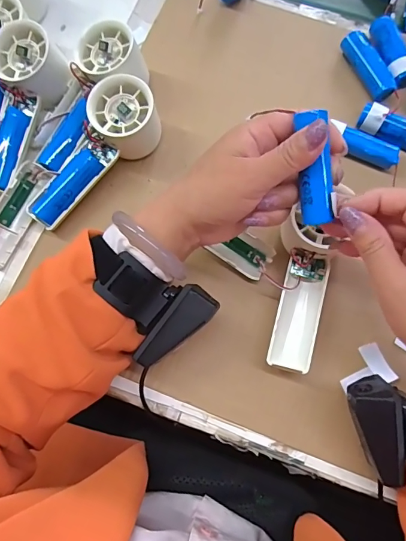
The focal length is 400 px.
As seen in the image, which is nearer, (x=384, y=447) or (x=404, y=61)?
(x=384, y=447)

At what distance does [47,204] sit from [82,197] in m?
0.032

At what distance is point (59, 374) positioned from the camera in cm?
27.3

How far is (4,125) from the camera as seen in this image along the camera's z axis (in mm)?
378

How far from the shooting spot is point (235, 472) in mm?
409

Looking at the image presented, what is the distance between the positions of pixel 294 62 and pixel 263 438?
37.2 centimetres

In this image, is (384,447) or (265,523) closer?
(384,447)

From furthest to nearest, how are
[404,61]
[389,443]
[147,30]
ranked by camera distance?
[147,30] > [404,61] > [389,443]

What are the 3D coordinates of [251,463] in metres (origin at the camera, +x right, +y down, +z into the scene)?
(0.051, 0.202, 0.424)

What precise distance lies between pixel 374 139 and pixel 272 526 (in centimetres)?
35.9

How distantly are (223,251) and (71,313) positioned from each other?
0.142m

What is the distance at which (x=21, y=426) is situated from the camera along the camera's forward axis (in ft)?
0.902

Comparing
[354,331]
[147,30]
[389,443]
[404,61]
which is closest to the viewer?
[389,443]

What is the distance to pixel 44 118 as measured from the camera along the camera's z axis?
383mm

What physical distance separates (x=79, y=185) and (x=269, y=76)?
23.0cm

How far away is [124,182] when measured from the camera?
1.263 ft

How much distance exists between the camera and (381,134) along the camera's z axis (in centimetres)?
38.2

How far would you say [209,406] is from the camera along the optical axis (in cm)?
33.4

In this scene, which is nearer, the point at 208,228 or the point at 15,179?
the point at 208,228

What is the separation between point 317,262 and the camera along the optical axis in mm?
338

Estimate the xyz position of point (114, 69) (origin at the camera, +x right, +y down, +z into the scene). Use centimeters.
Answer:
(-8.0, -18.0, 36.3)

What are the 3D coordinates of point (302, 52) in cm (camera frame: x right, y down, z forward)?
(10.5, -23.1, 42.8)

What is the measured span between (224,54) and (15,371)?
368 mm
